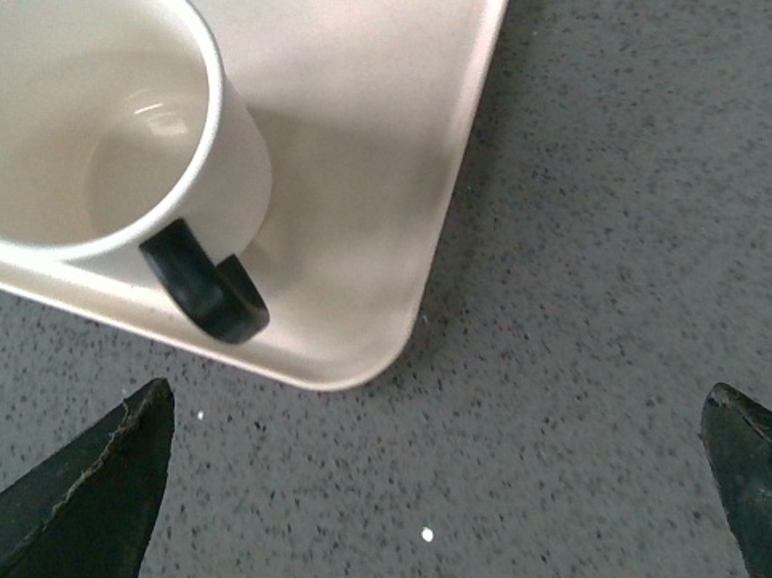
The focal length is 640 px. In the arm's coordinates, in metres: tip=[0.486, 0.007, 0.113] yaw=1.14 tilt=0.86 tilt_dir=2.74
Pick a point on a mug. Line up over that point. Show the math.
Mug: at (92, 141)
Going straight down, the gripper lands at: (415, 447)
Gap right in the image ≈ -0.137 m
Gap up in the image ≈ 0.122 m
Image right, in the arm's axes = (cos(yaw), sin(yaw)) = (cos(1.14), sin(1.14)) = (0.418, 0.909)
Image up, in the arm's axes = (-sin(yaw), cos(yaw)) = (-0.909, 0.418)
Move = gap right × image right + gap up × image up = -0.137 × (0.418, 0.909) + 0.122 × (-0.909, 0.418) = (-0.168, -0.074) m
Target = tip + move = (0.486, 0.007) + (-0.168, -0.074) = (0.318, -0.067) m
Length of the move = √((-0.168)² + (-0.074)²) = 0.184 m
Already lined up (within 0.02 m)? 0.184 ≥ 0.02, so no
